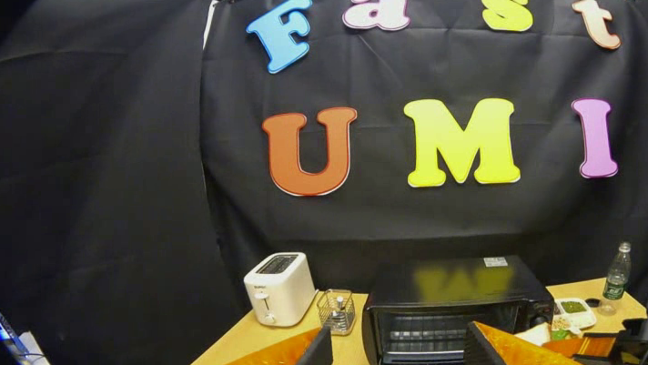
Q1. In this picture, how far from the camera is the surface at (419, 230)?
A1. about 79.9 cm

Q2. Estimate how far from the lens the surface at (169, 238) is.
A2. about 83.4 cm

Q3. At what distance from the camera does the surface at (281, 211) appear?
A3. about 93.8 cm

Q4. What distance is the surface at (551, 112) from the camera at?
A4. about 67.2 cm

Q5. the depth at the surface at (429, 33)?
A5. about 78.8 cm

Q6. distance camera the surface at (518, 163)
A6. about 72.1 cm

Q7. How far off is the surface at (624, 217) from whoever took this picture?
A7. about 56.7 cm

